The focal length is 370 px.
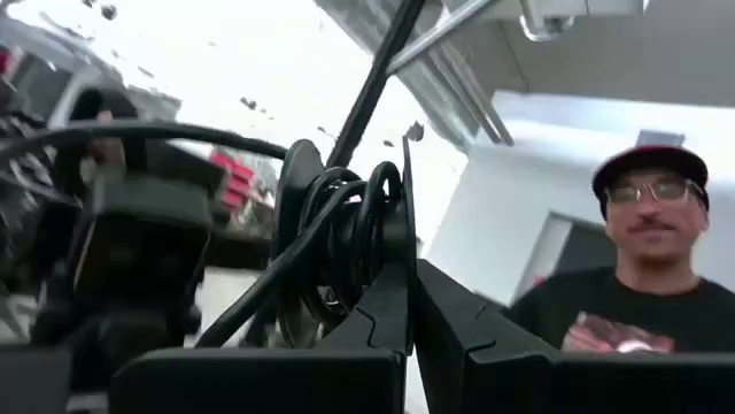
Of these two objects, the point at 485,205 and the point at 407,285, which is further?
the point at 485,205

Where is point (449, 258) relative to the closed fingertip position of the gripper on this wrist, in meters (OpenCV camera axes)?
(0.785, 0.459, 3.604)

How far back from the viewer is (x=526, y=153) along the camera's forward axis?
11.854 ft

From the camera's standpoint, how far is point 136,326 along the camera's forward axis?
15.8 centimetres

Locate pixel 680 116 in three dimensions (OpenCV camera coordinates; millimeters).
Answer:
(2512, -755, 2973)

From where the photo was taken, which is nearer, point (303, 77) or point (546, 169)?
point (546, 169)

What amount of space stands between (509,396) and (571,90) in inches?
156.35

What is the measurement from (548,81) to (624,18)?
3.162 feet

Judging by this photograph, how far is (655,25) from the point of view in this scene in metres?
2.395

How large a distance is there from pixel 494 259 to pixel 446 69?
1761 millimetres

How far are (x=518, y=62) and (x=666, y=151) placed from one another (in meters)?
3.078

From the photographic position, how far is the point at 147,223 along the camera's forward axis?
156 mm

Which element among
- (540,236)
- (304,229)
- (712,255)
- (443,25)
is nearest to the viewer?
(304,229)

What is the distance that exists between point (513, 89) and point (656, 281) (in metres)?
3.533

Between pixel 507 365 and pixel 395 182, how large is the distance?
8.0 centimetres

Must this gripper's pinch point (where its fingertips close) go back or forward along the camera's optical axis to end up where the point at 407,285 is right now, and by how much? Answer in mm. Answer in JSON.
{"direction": "back", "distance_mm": 25}

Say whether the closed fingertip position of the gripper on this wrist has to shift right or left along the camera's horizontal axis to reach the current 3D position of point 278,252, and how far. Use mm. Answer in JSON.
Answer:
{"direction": "left", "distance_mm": 39}

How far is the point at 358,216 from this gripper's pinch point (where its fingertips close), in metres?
0.022

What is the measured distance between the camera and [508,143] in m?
3.739

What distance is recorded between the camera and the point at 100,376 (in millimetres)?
148

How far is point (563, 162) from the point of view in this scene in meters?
3.402

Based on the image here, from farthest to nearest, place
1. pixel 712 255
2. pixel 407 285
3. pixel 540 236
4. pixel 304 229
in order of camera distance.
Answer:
pixel 540 236
pixel 712 255
pixel 304 229
pixel 407 285

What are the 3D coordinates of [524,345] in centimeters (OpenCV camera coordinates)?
(2.4, 2.1, 5.8)

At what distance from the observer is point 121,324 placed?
0.507 feet

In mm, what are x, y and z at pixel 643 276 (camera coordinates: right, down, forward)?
(501, 121, 673)

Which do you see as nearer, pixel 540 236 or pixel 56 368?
pixel 56 368

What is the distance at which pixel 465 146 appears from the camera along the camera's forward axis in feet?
13.175
